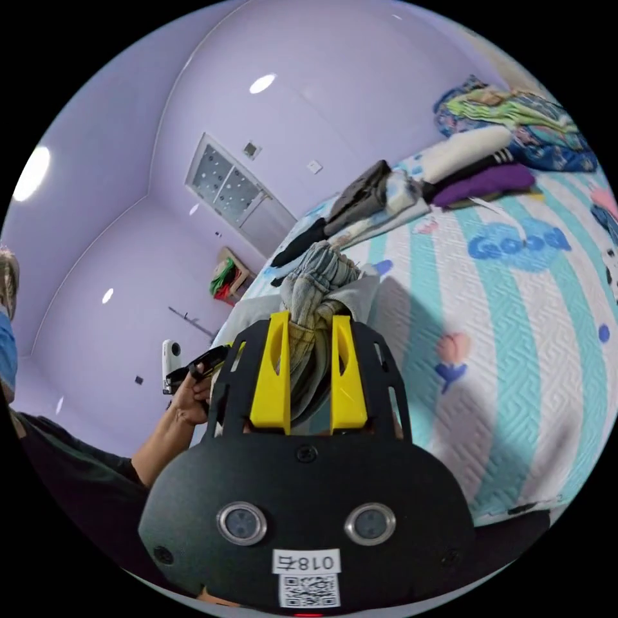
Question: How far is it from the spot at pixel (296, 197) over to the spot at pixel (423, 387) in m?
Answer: 1.682 meters

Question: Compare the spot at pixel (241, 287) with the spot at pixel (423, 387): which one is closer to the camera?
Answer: The spot at pixel (423, 387)

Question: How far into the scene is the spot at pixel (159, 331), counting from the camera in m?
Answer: 1.758 meters

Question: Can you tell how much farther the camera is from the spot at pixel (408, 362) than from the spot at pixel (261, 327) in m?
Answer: 0.125 meters

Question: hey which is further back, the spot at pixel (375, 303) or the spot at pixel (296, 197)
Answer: The spot at pixel (296, 197)

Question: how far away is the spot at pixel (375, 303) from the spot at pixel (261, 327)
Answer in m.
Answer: 0.284 meters

